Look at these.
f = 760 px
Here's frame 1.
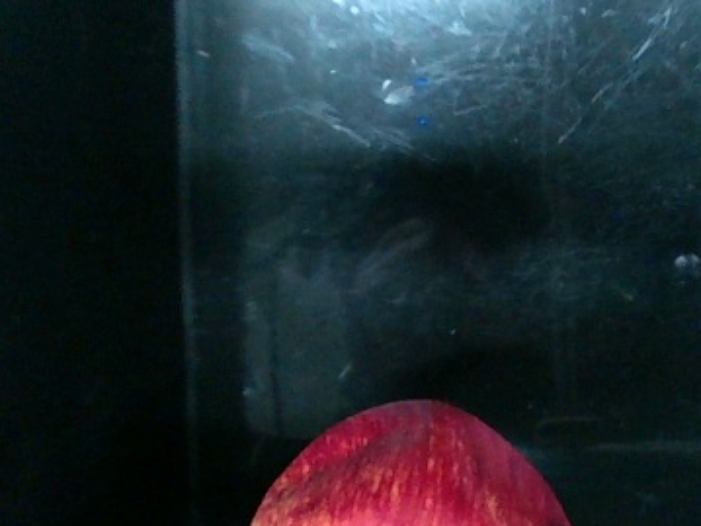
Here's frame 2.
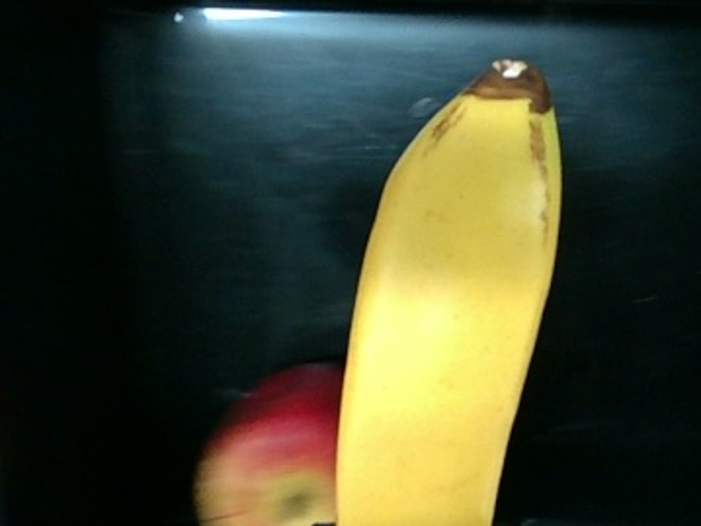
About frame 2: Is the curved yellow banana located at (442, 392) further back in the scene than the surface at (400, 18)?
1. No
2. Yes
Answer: 1
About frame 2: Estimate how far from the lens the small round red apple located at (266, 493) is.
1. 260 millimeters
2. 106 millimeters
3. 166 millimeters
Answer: 1
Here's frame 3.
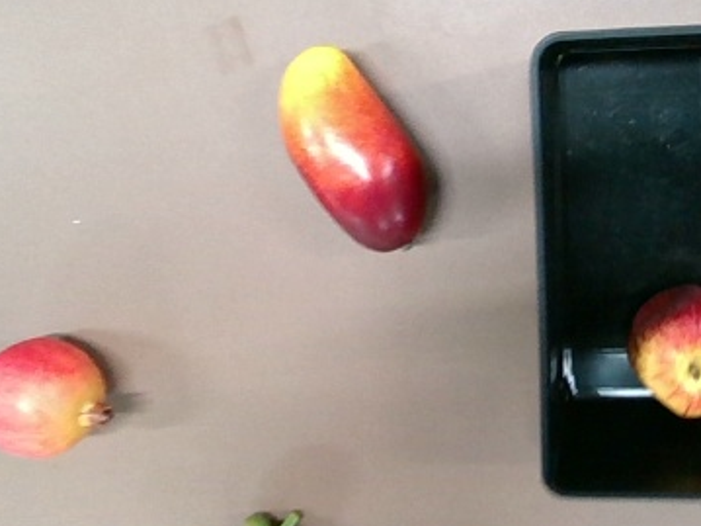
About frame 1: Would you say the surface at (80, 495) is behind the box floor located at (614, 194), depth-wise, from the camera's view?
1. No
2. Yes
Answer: 1
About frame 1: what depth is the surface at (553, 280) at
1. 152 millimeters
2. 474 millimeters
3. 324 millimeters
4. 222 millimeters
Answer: 4
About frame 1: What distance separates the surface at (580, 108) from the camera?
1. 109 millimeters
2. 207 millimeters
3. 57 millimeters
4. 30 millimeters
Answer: 2
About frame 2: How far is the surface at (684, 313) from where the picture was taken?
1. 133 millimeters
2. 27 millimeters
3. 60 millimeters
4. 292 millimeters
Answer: 4
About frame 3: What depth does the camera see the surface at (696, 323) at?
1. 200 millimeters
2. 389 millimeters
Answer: 2
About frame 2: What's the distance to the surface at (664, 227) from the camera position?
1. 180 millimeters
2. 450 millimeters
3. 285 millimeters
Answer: 3
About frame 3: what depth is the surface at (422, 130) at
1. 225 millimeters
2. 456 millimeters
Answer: 2
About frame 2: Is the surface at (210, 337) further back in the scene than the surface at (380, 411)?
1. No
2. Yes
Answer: 2
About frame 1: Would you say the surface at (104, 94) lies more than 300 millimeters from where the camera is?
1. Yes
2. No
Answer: 2
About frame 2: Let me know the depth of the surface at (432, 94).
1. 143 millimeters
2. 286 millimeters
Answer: 2
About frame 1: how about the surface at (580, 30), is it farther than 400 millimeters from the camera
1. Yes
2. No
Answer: 2
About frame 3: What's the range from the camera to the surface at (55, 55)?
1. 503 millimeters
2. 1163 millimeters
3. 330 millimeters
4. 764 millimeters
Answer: 1
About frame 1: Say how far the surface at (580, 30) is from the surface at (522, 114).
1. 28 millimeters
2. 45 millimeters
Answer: 1
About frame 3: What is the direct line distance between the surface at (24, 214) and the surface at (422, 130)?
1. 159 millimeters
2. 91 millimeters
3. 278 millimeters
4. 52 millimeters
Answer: 3
